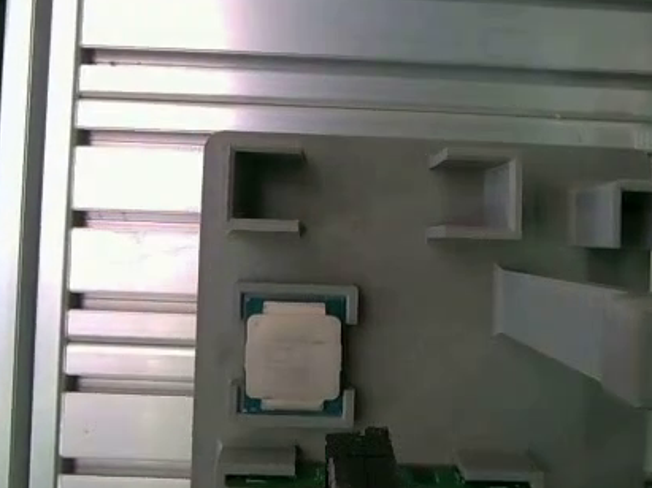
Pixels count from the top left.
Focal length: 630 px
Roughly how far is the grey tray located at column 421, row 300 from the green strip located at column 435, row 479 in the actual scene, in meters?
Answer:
0.082 m.
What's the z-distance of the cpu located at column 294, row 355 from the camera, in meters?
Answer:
0.286 m.
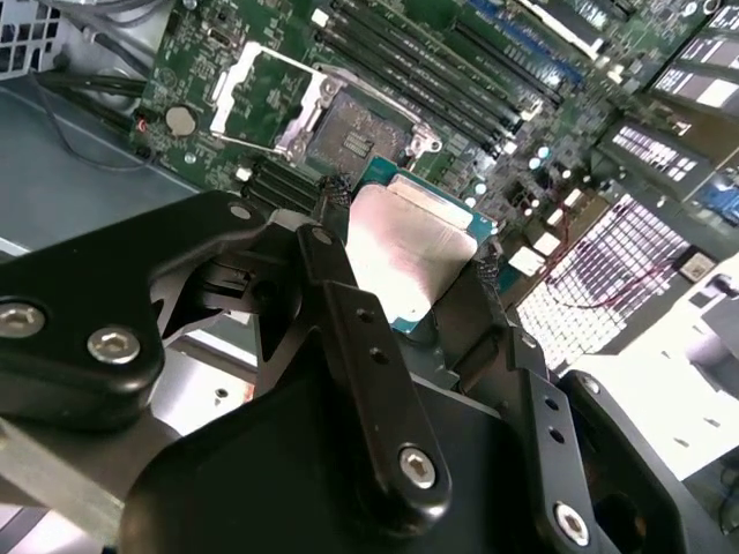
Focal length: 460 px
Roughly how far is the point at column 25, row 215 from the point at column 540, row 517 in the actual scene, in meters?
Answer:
0.259 m.
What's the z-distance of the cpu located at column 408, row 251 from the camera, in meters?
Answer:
0.148 m.
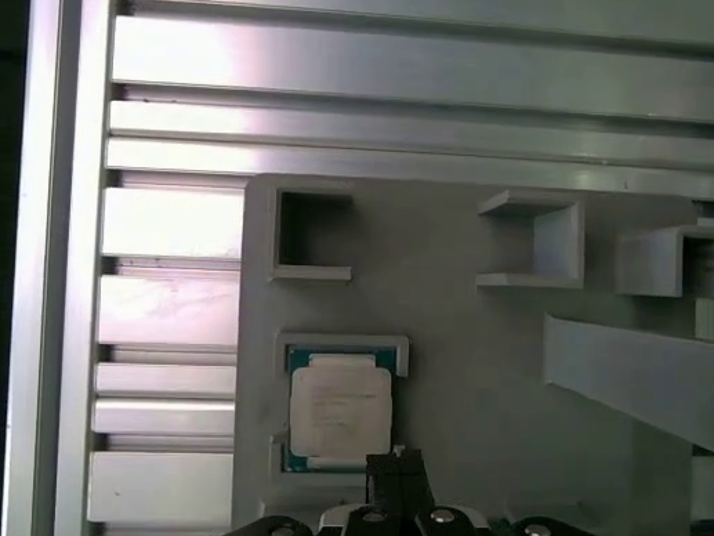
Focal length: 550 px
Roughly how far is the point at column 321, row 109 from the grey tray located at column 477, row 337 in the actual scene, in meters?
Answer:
0.129 m.
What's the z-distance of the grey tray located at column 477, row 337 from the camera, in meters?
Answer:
0.254 m.
